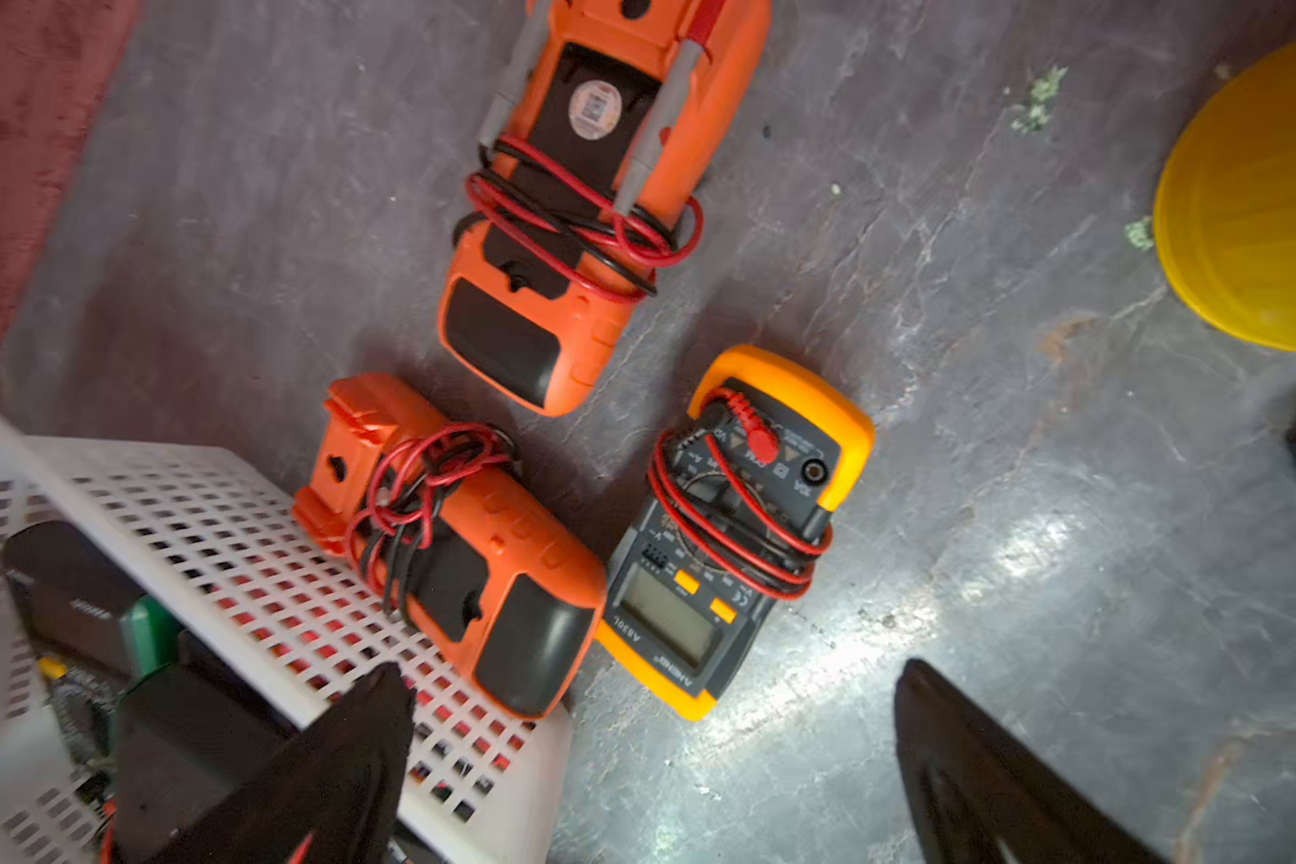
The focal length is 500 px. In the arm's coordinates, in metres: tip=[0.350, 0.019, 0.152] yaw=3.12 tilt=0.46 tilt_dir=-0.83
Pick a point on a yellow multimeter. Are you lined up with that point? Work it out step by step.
Yellow multimeter: pixel (724, 539)
Going straight down, the gripper lands at: (729, 523)
Gap right in the picture: about -0.001 m
Gap up in the picture: about -0.005 m
Picture right, in the arm's axes = (cos(yaw), sin(yaw)) = (cos(3.12), sin(3.12)) = (-1.000, 0.022)
Picture up, in the arm's axes = (-sin(yaw), cos(yaw)) = (-0.022, -1.000)
Move = gap right * picture right + gap up * picture up = -0.001 * (-1.000, 0.022) + (-0.005) * (-0.022, -1.000) = (0.001, 0.005) m
New position = tip + move = (0.350, 0.019) + (0.001, 0.005) = (0.351, 0.024) m
Length of the move = sqrt(0.001^2 + 0.005^2) = 0.005 m
Lined up (within 0.02 m)? 0.005 < 0.02, so yes
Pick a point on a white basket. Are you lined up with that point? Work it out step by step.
White basket: pixel (188, 518)
Going straight down, the gripper lands at: (729, 523)
Gap right in the picture: about -0.242 m
Gap up in the picture: about -0.017 m
Picture right, in the arm's axes = (cos(yaw), sin(yaw)) = (cos(3.12), sin(3.12)) = (-1.000, 0.022)
Picture up, in the arm's axes = (-sin(yaw), cos(yaw)) = (-0.022, -1.000)
Move = gap right * picture right + gap up * picture up = -0.242 * (-1.000, 0.022) + (-0.017) * (-0.022, -1.000) = (0.242, 0.012) m
New position = tip + move = (0.350, 0.019) + (0.242, 0.012) = (0.592, 0.031) m
Length of the move = sqrt(0.242^2 + 0.012^2) = 0.242 m
Lined up (within 0.02 m)? 0.242 >= 0.02, so no
